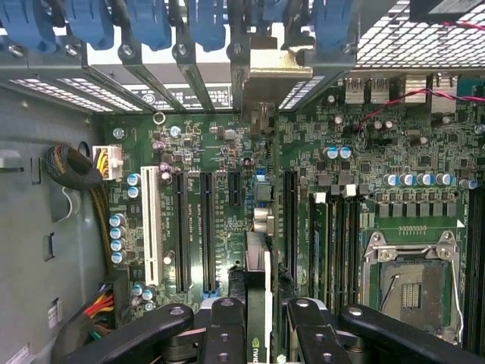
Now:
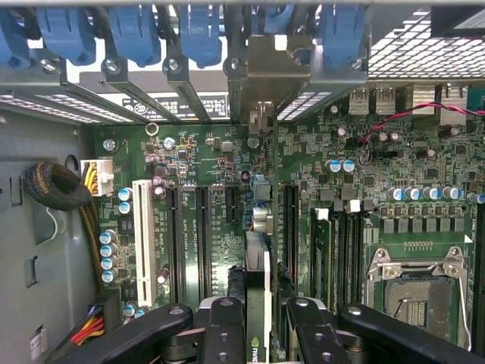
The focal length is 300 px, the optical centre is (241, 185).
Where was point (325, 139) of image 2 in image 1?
[323, 128]
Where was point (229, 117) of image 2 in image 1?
[231, 106]
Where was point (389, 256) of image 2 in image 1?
[385, 240]
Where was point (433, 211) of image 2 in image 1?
[427, 196]
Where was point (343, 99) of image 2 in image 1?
[340, 89]
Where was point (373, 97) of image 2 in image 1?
[368, 87]
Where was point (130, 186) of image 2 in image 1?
[138, 172]
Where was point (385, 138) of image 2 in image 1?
[380, 126]
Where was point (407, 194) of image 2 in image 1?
[401, 180]
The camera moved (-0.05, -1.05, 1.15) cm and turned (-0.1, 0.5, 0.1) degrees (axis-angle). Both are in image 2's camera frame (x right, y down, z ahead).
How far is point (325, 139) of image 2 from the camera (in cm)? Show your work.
In image 1: (323, 128)
Lens distortion: small
Without the rotation = (323, 128) rotated by (0.1, -0.5, -0.1) degrees = (320, 127)
Disparity in y = 127 - 139 = -12 px
Pixels from centre = 127 - 185 = -58 px
Depth = (focal length · move down - pixels from centre · move ahead) / disparity = (300 · (-1.05) - (-58) · 1.15) / (-12) = (-315 - (-66.7)) / (-12) = -248.3 / (-12) = 20.7 cm
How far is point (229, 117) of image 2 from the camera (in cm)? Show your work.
In image 1: (231, 106)
Lens distortion: small
Without the rotation = (231, 106) rotated by (0.1, -0.5, -0.1) degrees = (228, 105)
Disparity in y = 105 - 117 = -12 px
Pixels from centre = 105 - 185 = -80 px
Depth = (focal length · move down - pixels from centre · move ahead) / disparity = (300 · (-1.05) - (-80) · 1.15) / (-12) = (-315 - (-92)) / (-12) = -223 / (-12) = 18.6 cm
